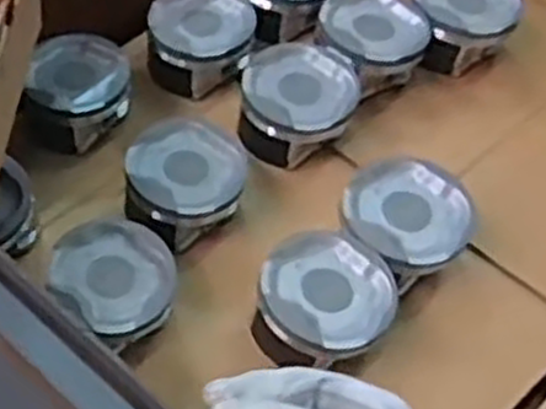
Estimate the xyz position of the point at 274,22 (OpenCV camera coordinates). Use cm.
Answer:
(-0.2, -16.6, 86.0)

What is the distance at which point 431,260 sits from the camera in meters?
0.702

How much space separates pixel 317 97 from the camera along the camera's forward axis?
766 millimetres

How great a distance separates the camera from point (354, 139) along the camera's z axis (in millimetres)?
813

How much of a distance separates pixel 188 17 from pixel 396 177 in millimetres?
227

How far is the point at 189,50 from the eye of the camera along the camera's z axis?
2.588 ft

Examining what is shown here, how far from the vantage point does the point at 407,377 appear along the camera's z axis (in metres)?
0.708

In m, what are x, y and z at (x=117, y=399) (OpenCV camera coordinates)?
(-0.087, 0.110, 0.508)

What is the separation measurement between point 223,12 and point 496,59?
0.265 metres

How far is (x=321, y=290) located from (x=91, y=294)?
16.2 cm

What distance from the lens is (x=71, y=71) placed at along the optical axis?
0.767 metres

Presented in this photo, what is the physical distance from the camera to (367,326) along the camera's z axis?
0.656 meters

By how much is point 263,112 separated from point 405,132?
134 mm

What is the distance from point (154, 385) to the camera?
65.4cm

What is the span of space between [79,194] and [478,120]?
0.358 meters

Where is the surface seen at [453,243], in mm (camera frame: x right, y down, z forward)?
(123, 28, 713)

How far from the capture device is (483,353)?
2.395 feet
